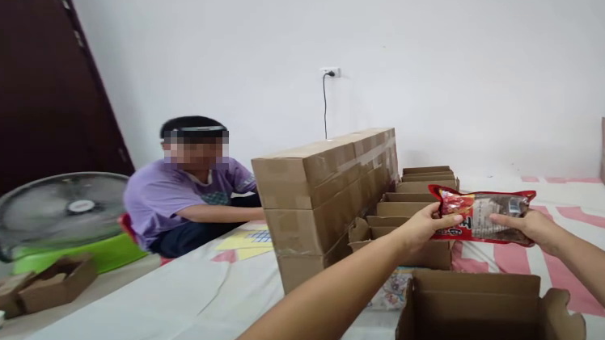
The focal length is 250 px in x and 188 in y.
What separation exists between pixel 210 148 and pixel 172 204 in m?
0.339

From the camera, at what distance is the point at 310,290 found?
0.332 m

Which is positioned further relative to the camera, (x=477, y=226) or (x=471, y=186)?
(x=471, y=186)

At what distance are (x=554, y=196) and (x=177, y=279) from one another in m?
1.357

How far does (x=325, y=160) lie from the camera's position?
60.4 centimetres

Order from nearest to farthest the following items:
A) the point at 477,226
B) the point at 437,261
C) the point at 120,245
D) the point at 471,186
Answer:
the point at 477,226
the point at 437,261
the point at 471,186
the point at 120,245

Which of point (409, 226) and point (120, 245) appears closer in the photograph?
point (409, 226)

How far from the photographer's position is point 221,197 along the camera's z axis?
5.315ft

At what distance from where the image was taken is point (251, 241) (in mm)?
1115

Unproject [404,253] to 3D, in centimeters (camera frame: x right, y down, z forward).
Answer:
(14.6, 17.3, 38.8)

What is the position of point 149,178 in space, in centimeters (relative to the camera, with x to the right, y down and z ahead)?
(-52.6, 2.5, 140.1)

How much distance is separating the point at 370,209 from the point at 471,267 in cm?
36.8

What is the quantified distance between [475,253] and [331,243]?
15.51 inches

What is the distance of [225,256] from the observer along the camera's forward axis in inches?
41.55

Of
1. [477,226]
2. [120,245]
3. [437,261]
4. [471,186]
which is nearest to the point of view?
[477,226]

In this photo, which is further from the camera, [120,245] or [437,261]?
[120,245]

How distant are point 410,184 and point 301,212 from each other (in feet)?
1.399

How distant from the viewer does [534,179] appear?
3.371ft

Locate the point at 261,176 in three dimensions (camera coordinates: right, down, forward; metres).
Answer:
(-0.070, 0.015, 0.618)

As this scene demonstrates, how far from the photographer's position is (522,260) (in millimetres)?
538

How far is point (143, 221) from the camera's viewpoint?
5.310ft

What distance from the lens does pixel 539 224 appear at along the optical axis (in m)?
0.295

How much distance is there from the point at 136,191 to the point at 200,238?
389 mm
